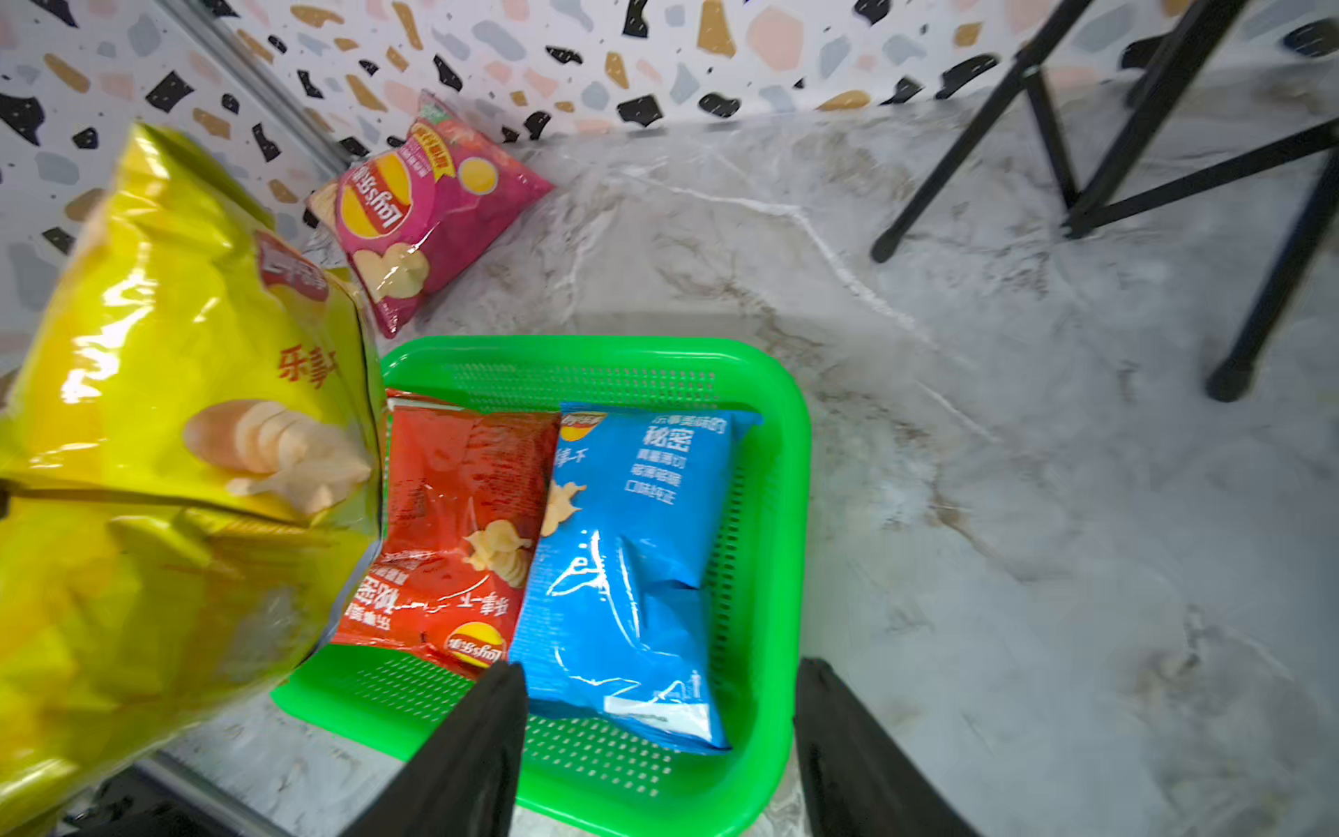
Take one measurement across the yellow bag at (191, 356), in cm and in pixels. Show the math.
Physical span ~ 17.1 cm
Edges: (191, 144), (191, 721)
Span in the image = 721 - 144 = 577 px
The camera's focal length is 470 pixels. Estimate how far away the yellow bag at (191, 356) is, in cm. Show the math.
Depth = focal length * physical span / span in the image = 470 * 17.1 / 577 = 13.9 cm
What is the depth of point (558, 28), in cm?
52.2
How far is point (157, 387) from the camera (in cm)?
14.5
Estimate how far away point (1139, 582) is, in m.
0.286
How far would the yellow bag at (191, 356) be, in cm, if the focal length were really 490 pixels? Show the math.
Depth = focal length * physical span / span in the image = 490 * 17.1 / 577 = 14.5 cm
